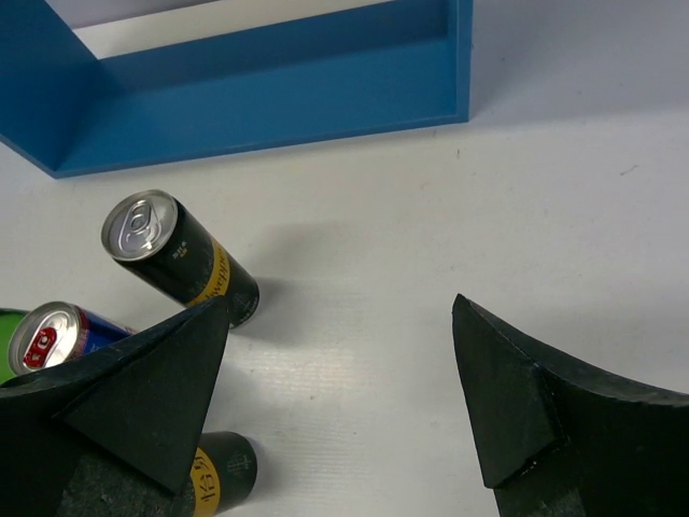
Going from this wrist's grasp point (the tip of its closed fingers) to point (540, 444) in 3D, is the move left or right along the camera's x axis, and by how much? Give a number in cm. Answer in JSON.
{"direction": "right", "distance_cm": 4.0}

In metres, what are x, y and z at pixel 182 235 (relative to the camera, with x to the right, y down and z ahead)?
(-0.111, -0.014, 0.274)

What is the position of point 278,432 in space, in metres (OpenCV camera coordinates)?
(-0.061, 0.142, 0.341)

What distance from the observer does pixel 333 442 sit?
0.328m

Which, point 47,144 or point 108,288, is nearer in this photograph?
point 108,288

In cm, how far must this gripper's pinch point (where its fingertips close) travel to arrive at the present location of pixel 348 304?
22.5

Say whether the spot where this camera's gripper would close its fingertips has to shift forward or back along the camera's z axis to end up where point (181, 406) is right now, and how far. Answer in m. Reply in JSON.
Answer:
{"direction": "back", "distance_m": 0.039}

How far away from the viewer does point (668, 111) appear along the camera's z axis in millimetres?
384

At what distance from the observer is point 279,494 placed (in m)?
0.321

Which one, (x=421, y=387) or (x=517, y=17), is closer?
(x=421, y=387)

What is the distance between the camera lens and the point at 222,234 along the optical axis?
435 millimetres

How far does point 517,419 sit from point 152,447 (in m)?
0.081

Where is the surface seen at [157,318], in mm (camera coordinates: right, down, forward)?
(-190, 60, 409)

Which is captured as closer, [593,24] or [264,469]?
[264,469]

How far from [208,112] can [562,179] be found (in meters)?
0.396

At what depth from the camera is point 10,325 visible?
279 mm

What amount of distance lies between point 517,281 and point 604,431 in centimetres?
30.9

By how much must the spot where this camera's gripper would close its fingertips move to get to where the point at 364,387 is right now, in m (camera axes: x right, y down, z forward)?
(0.014, 0.087, 0.192)

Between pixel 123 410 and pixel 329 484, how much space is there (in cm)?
27.4

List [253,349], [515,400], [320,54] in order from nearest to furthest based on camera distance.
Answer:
[515,400] → [253,349] → [320,54]

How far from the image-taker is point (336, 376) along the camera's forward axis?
34.9cm

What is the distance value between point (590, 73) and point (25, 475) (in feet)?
1.658

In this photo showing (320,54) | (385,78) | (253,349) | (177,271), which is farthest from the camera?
(320,54)

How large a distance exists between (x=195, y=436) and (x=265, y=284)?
28.2 centimetres

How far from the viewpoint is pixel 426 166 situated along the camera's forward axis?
0.415 metres

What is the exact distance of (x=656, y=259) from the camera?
33.3 cm

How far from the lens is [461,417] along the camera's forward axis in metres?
0.316
